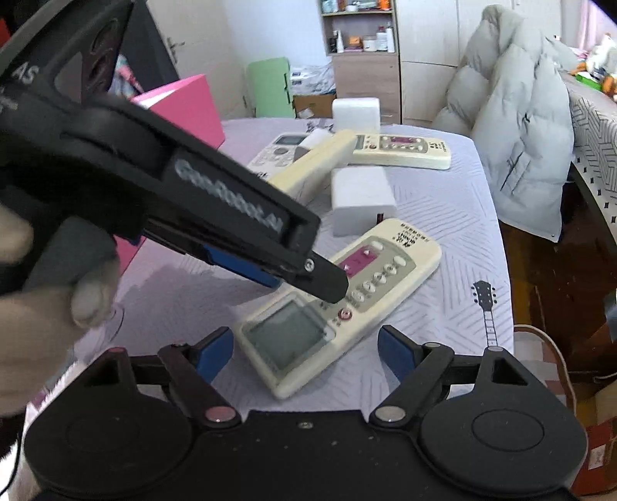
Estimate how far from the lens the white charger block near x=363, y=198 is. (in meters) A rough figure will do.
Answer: Approximately 0.21m.
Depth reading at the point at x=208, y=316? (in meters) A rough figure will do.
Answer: Approximately 0.19m.
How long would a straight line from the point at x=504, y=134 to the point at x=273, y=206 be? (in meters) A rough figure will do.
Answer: Approximately 0.74m.
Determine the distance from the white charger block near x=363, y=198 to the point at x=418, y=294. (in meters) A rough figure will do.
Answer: Approximately 0.08m.
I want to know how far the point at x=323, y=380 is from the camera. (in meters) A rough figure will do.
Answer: Approximately 0.15m.
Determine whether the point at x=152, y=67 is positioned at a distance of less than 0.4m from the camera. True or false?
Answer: False.
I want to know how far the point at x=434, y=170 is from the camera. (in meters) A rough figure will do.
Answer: Approximately 0.27m.
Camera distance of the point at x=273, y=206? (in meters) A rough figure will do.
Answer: Approximately 0.08m.
